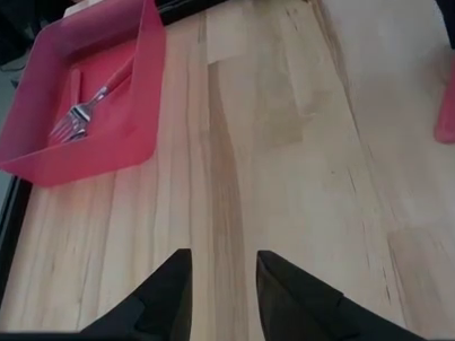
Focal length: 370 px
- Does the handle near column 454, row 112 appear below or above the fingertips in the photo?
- above
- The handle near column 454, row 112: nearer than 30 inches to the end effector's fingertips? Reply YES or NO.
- YES
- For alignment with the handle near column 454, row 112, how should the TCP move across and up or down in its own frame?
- right: 7.5 inches / up: 1.1 inches
